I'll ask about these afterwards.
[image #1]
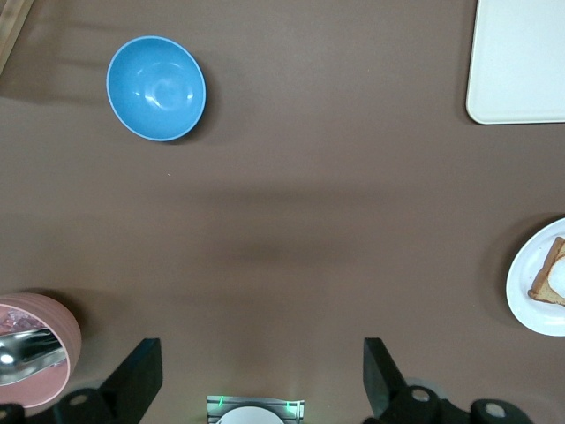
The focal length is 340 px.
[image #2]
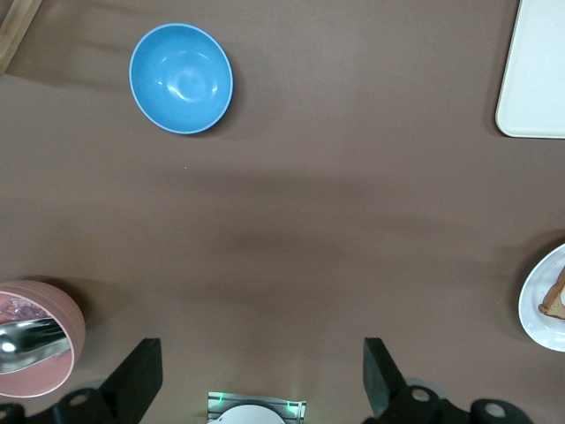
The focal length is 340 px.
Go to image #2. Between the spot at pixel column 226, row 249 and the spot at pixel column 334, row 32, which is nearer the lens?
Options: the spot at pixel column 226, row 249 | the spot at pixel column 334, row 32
the spot at pixel column 334, row 32
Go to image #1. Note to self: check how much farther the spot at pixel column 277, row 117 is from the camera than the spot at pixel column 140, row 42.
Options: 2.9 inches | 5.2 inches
2.9 inches
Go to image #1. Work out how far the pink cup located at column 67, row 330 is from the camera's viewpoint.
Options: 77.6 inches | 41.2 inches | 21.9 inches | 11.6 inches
21.9 inches
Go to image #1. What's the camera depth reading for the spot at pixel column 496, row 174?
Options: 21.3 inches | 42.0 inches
21.3 inches
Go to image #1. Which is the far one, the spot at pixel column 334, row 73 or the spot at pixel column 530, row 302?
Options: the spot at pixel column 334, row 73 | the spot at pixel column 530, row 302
the spot at pixel column 530, row 302
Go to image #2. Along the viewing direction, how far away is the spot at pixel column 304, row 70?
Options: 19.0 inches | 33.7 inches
19.0 inches
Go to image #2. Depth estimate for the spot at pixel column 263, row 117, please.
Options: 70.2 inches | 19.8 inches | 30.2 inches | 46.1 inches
19.8 inches
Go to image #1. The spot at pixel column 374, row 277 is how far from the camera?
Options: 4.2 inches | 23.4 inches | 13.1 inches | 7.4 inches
23.4 inches
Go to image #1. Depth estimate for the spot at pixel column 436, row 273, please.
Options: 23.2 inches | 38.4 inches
23.2 inches
